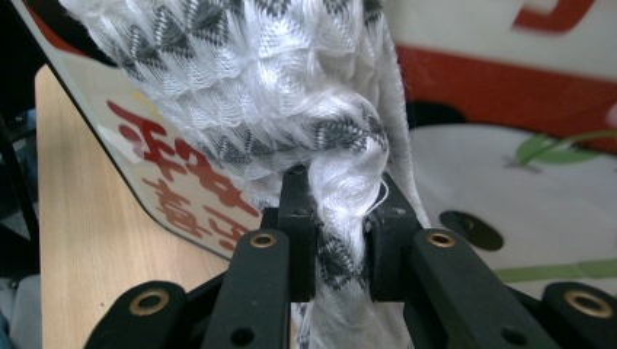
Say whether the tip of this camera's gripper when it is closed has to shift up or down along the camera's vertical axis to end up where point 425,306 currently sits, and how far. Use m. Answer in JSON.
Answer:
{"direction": "down", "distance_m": 0.021}

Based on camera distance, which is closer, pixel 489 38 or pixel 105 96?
pixel 489 38

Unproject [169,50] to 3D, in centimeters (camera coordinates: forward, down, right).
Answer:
(8.5, -3.4, -3.7)

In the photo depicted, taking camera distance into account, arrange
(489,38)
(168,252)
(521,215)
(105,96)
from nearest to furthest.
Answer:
(489,38), (521,215), (105,96), (168,252)

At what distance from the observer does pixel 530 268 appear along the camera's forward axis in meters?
0.108

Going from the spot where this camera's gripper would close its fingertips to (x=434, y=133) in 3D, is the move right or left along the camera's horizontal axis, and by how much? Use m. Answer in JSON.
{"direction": "right", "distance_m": 0.028}

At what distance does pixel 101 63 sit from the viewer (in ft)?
0.467

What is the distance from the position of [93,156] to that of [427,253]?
0.357 m

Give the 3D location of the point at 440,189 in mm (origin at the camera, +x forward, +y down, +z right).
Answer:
(95, 5, 40)

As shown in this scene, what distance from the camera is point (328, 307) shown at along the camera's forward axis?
0.272 feet

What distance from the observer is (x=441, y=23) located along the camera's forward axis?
0.233ft

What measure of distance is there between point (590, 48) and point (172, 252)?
0.268 meters

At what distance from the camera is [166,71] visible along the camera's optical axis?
8.8cm

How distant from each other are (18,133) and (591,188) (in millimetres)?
1755

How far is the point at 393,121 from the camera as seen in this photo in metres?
0.082

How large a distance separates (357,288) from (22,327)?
12.64 inches

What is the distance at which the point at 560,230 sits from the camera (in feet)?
0.303

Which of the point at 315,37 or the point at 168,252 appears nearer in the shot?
the point at 315,37

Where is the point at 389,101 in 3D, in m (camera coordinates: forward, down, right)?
(0.080, -0.018, 0.021)

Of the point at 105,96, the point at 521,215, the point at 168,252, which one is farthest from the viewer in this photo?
the point at 168,252

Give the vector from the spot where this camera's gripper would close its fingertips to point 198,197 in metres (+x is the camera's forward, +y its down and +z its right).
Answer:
(0.077, 0.007, -0.074)

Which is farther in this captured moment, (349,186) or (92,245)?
(92,245)

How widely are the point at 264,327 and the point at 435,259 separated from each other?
0.037 metres

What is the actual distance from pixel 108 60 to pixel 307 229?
0.409 ft

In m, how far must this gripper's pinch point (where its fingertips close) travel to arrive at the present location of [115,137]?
0.146

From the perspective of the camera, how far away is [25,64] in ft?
3.382

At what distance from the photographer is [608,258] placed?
3.58 inches
